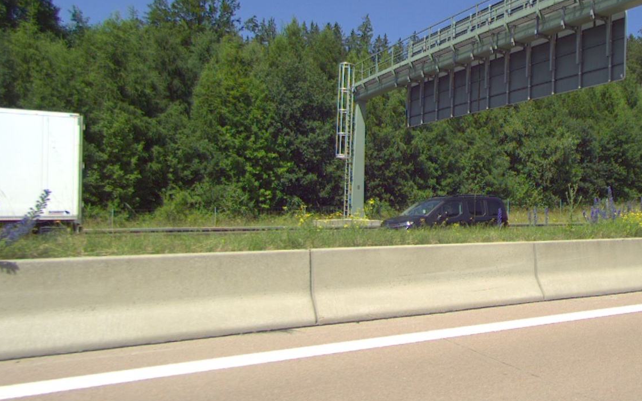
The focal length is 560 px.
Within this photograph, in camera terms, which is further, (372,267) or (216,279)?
(372,267)

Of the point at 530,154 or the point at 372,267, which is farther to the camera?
the point at 530,154

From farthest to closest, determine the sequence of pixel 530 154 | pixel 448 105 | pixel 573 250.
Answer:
pixel 530 154
pixel 448 105
pixel 573 250

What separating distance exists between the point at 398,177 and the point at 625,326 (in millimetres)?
34153

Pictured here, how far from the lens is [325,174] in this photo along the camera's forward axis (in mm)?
38797

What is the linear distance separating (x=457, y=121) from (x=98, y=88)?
27266 millimetres

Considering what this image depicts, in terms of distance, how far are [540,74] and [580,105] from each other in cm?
3772

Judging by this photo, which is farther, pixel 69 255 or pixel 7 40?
pixel 7 40

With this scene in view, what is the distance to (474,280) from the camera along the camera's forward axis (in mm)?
7467

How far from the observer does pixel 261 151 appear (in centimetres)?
3730

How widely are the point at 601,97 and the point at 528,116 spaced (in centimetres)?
1164

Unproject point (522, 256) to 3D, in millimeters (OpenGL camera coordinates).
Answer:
(2930, -778, -7889)

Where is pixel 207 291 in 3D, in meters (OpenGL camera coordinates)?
(-1.16, -0.91, -6.02)

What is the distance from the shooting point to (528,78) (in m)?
19.4

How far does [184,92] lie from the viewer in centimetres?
4368

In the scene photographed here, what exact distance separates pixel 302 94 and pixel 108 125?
23.5 meters

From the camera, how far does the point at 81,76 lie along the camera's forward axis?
34260 millimetres

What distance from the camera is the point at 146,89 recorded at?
122 ft

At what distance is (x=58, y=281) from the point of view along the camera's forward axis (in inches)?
221

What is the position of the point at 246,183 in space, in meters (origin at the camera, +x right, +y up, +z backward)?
(-4.76, 1.11, -37.46)

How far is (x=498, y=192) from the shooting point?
44155 mm

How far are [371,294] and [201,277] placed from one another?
201 cm

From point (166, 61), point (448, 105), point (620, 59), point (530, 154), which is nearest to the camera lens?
point (620, 59)
